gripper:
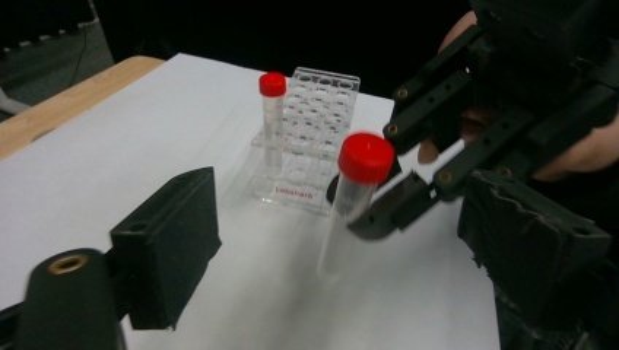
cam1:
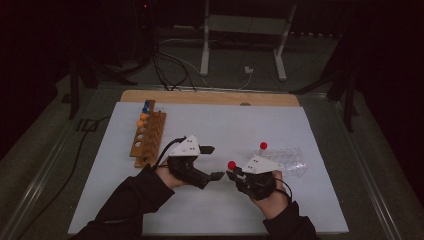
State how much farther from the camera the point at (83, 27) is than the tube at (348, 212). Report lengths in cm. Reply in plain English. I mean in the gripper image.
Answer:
Something like 196.9 cm.
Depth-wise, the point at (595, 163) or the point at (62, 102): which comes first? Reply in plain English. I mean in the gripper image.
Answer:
the point at (595, 163)
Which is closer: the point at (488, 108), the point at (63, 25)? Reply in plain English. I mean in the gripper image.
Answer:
The point at (488, 108) is closer.
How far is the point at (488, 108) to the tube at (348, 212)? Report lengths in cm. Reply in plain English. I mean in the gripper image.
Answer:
9.2 cm or so.
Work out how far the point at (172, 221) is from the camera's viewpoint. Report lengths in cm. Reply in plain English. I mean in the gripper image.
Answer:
About 7.8 cm from the camera.
